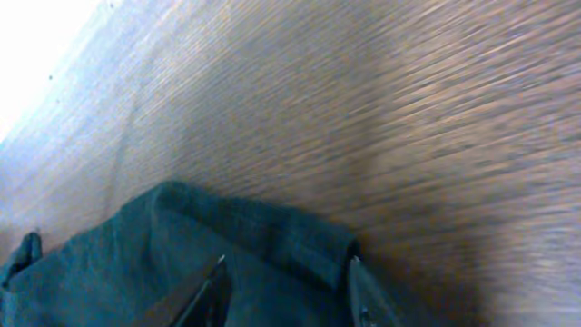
Tell me how the hand must move, in its own frame, to be at the dark cloth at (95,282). I need it in cm. A rough figure will do. Say it as you would aloud. thirteen centimetres to the left; nine centimetres down; eight centimetres forward
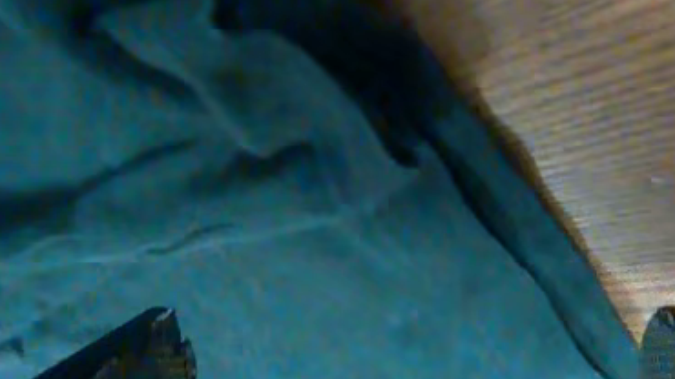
Tell me how the hand must move, in its own frame, to be at the fabric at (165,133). I need it in cm. A rough figure will do. Say it as you would aloud. seven centimetres to the left; zero centimetres up; seven centimetres forward
